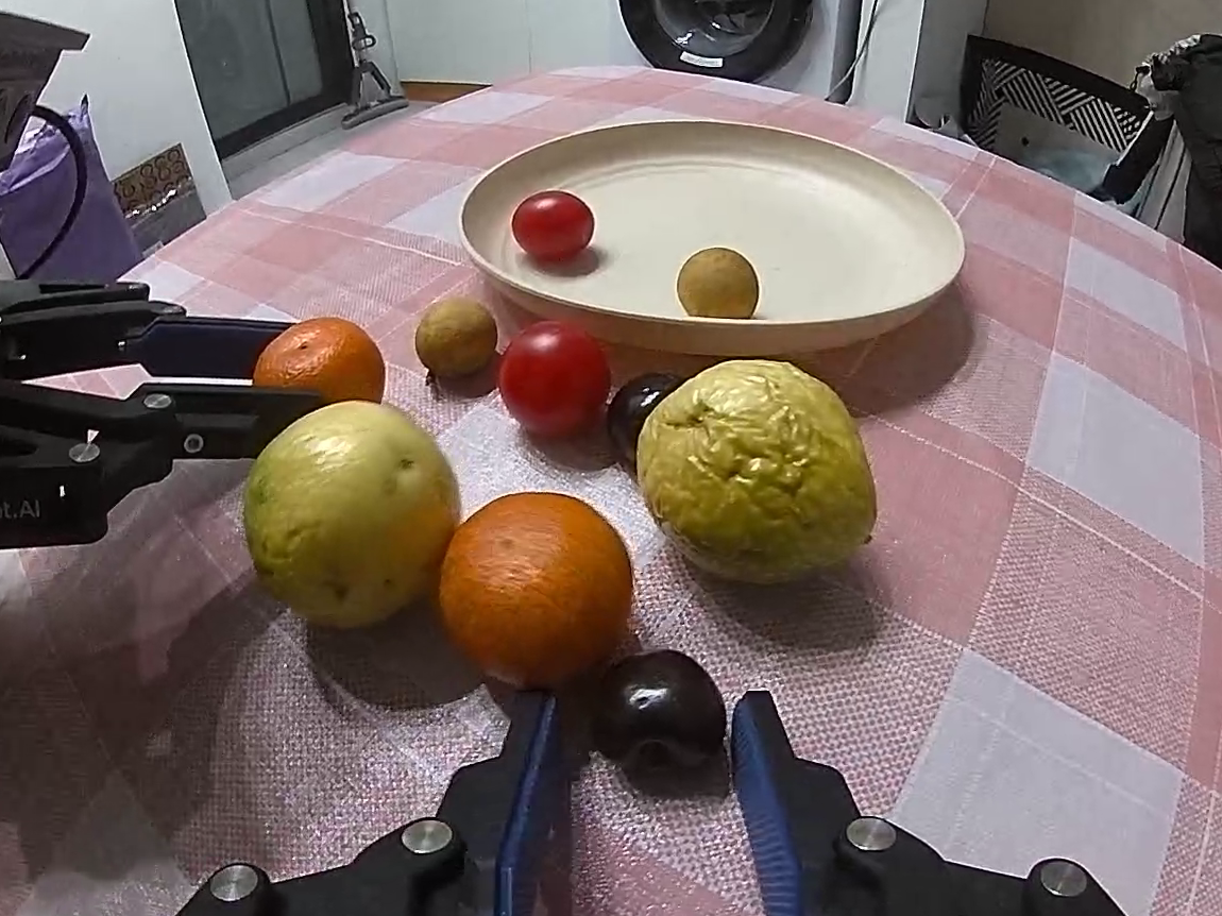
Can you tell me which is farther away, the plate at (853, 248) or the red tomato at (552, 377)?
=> plate
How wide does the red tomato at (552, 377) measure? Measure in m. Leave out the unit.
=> 0.030
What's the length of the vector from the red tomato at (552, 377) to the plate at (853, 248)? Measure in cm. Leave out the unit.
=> 16.2
